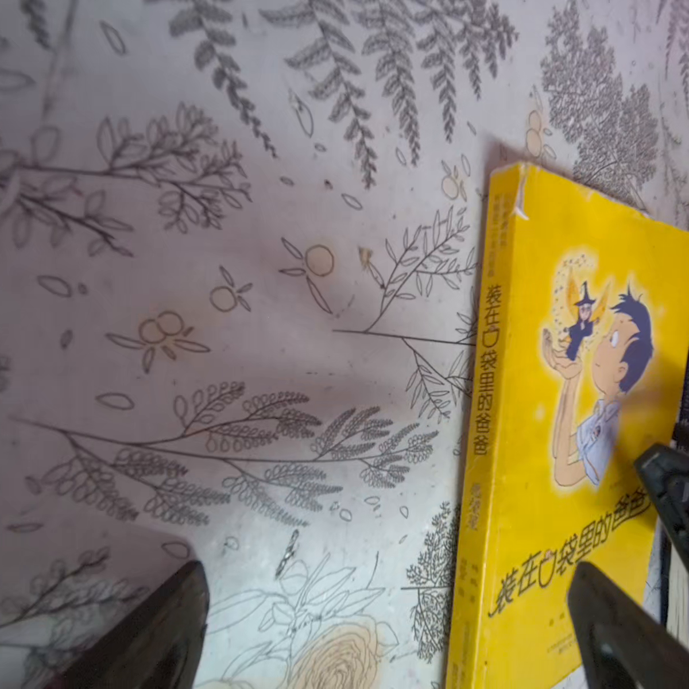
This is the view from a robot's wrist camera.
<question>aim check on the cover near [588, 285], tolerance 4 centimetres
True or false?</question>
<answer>false</answer>
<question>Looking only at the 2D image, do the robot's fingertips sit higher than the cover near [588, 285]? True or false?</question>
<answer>False.</answer>
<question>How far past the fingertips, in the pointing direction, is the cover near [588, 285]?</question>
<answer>Still 9.5 centimetres.</answer>
